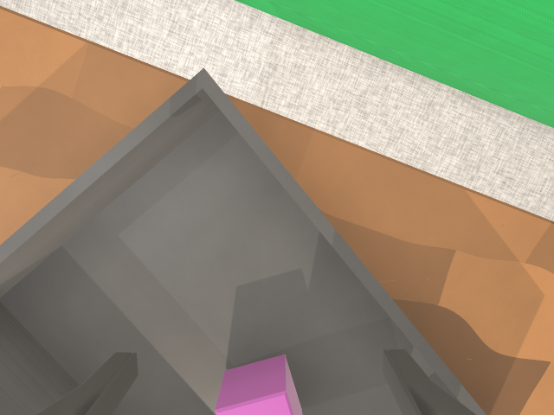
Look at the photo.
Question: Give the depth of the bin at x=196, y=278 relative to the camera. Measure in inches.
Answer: The bin at x=196, y=278 lies at roughly 9.8 in from the camera.

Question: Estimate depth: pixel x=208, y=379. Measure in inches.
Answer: From where the picture was taken, pixel x=208, y=379 is about 10.1 in away.

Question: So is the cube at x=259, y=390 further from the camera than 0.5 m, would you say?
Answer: No

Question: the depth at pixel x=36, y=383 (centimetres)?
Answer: In this image, the depth of pixel x=36, y=383 is roughly 23.3 cm.

